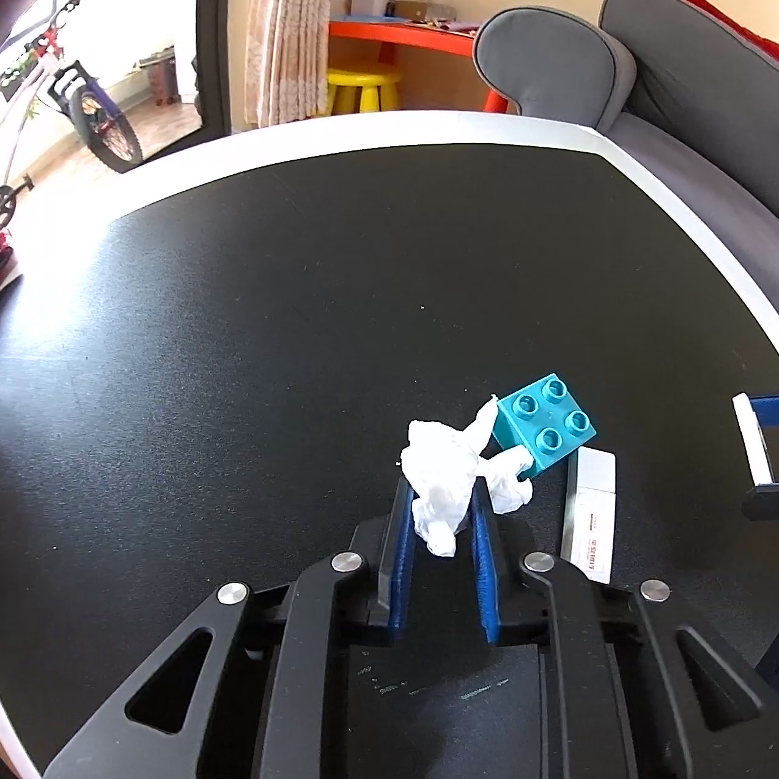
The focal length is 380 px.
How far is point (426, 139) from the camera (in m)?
0.278
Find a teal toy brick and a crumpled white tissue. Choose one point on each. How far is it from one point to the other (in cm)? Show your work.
Teal toy brick: at (546, 427), depth ≈ 13.5 cm
Crumpled white tissue: at (439, 472), depth ≈ 10.8 cm
Gap across the image ≈ 4.0 cm
Depth gap = 13.5 - 10.8 = 2.7 cm
Total distance = sqrt(gap across the image^2 + depth gap^2) = sqrt(4.0^2 + 2.7^2) = 4.8 cm
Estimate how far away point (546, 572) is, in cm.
7.3
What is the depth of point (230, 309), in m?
0.161
